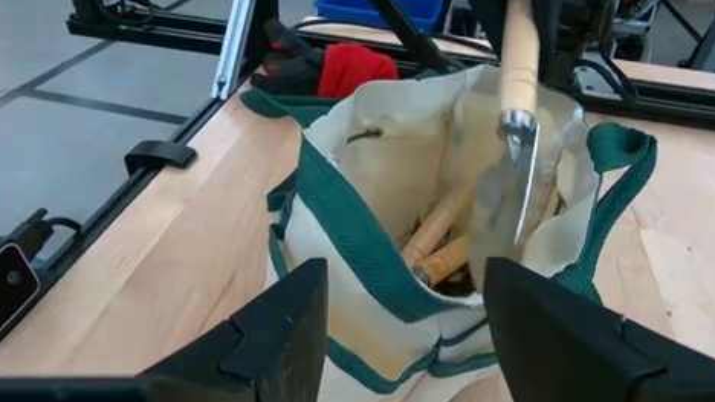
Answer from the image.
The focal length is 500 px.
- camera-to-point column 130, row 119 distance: 2020 mm
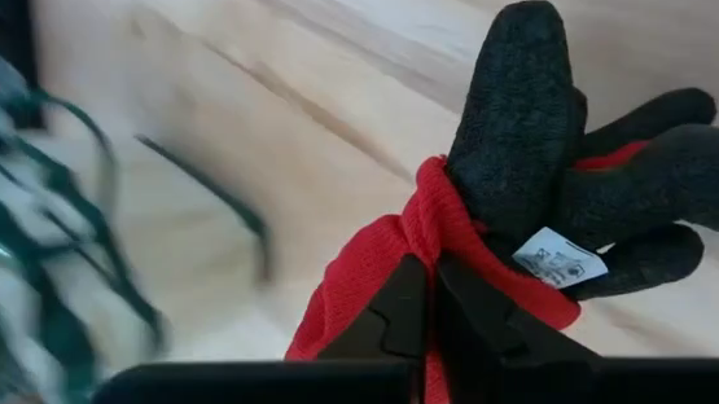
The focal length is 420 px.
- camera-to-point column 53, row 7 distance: 455 mm
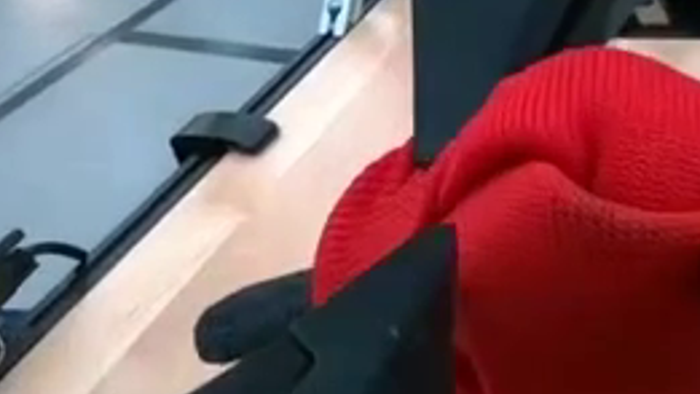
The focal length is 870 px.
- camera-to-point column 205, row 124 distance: 526 mm
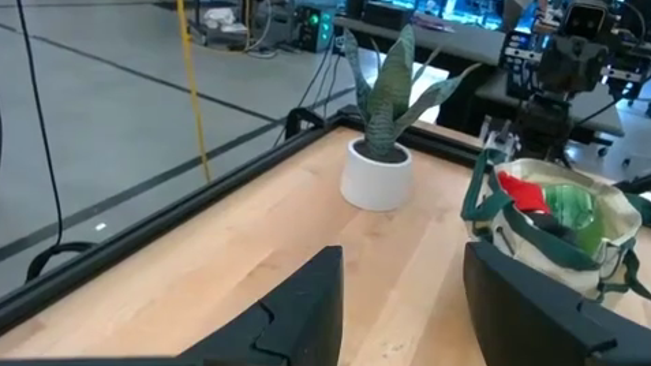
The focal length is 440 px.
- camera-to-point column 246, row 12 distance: 4573 mm
